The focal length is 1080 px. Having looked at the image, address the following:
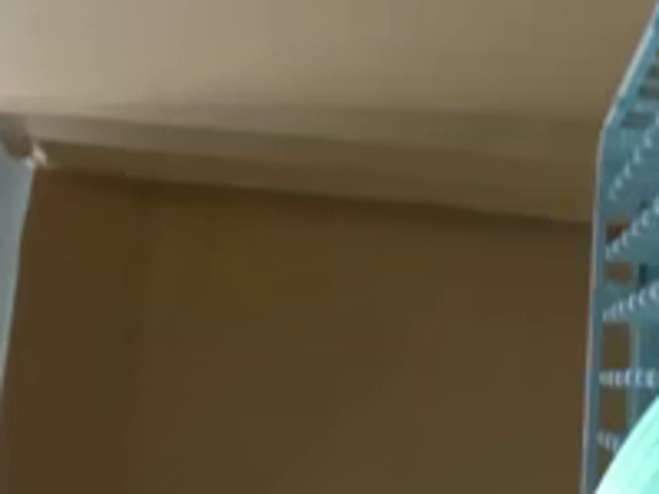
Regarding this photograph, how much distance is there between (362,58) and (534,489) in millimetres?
539

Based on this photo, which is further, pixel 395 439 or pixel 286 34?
pixel 395 439

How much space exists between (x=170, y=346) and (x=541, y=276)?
1.488 ft

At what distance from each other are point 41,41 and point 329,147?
323 mm

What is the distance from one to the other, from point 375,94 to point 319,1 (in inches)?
7.26

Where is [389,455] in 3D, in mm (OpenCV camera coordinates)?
(72, 248, 1270)

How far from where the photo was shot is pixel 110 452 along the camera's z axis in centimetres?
133.4

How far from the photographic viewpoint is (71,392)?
1358 millimetres

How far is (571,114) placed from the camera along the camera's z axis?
108.2 cm

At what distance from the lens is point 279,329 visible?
4.349ft

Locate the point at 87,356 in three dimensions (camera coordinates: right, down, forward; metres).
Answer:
(-0.282, 0.135, 1.363)

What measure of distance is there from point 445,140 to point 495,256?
0.17m

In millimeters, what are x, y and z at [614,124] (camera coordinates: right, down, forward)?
(232, -100, 865)

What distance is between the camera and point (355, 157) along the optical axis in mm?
1268

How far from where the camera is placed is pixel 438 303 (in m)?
1.30

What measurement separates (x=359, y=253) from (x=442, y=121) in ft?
0.81

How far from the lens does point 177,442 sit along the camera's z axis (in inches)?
52.01

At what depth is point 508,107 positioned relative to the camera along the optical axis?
1086mm

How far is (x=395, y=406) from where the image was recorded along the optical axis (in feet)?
4.20
